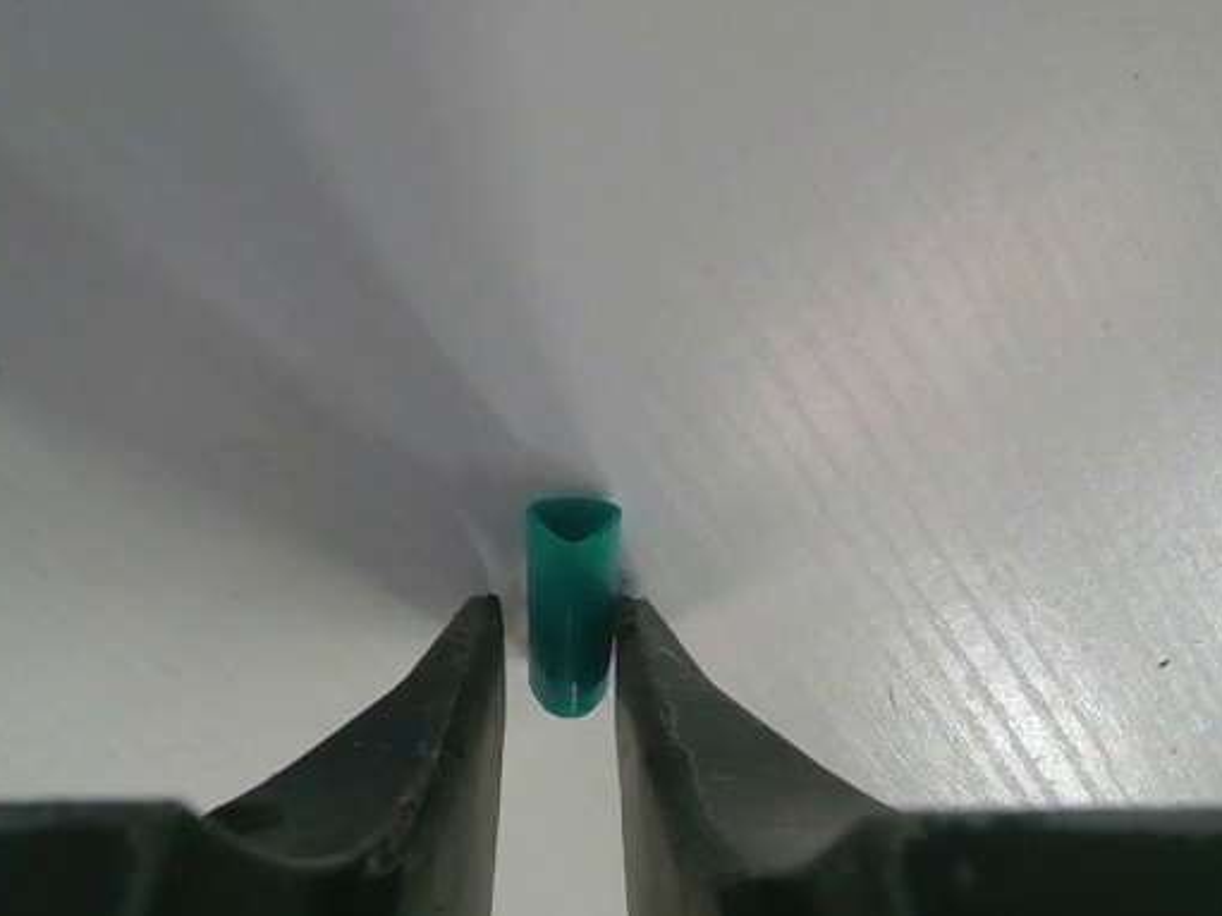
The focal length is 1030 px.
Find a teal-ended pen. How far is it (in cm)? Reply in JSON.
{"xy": [575, 524], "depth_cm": 13.5}
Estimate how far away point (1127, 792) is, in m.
0.16
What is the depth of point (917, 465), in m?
0.14
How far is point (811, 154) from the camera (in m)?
0.12
